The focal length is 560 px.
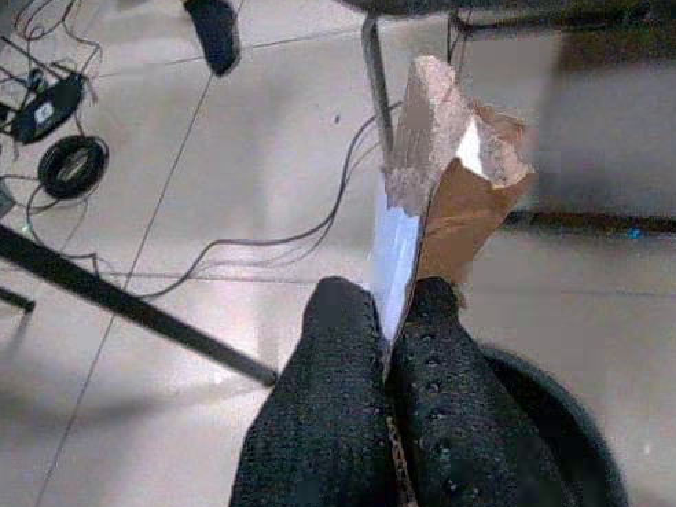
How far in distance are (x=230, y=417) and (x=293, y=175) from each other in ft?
1.389

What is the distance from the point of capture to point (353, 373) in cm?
6.6

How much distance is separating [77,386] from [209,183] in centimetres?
43.2

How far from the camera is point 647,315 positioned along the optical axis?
0.658 m

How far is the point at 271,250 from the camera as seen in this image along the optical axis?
0.924m

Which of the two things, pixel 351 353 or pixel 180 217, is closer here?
pixel 351 353

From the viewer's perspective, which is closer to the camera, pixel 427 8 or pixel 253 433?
pixel 253 433

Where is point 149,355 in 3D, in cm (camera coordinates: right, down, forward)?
(-31.7, 17.1, 92.5)

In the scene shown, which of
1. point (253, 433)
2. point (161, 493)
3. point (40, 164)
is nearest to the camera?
point (253, 433)

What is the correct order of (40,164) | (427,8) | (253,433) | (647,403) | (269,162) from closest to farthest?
(253,433)
(427,8)
(647,403)
(269,162)
(40,164)

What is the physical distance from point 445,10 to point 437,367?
1.603ft

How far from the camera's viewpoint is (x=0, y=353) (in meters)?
1.071

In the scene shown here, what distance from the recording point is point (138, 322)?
591mm

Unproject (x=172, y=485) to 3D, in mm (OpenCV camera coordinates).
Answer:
(-244, 343, 809)

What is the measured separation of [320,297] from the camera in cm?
8.4

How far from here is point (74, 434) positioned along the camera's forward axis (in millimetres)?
914

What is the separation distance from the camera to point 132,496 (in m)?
0.827

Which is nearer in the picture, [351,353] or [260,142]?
[351,353]

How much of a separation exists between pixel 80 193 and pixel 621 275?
105.7cm

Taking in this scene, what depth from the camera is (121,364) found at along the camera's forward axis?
3.082 ft

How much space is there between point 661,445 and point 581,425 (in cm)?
27.1

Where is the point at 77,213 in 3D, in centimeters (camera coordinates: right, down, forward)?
(-55.3, -8.5, 117.0)

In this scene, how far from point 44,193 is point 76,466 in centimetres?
64.3
